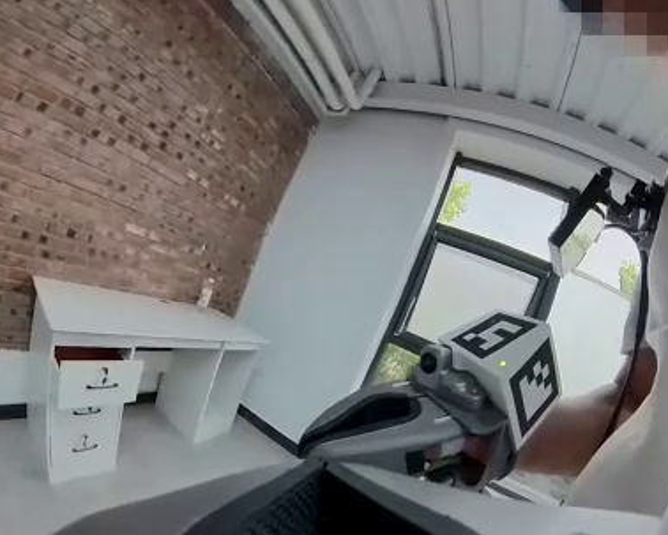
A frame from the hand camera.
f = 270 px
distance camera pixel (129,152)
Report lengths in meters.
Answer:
It's 1.137m away.
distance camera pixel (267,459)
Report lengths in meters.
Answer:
It's 1.403m away.
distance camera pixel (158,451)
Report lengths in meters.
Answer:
It's 1.044m away.
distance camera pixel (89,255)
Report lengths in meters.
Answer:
It's 1.057m away.
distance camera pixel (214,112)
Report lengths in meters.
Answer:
It's 1.493m away.
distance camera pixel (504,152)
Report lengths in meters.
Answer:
It's 1.845m away.
